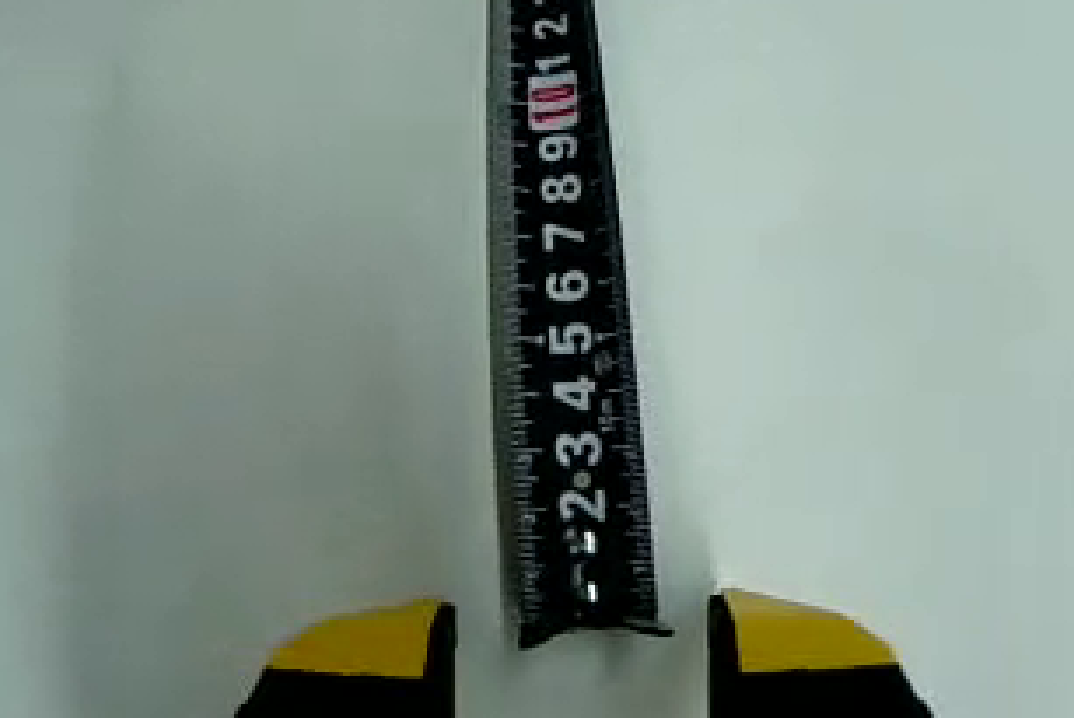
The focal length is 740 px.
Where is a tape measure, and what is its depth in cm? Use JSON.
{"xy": [568, 429], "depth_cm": 12.6}
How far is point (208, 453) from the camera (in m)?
0.131
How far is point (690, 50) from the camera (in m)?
0.170
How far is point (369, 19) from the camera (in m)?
0.167
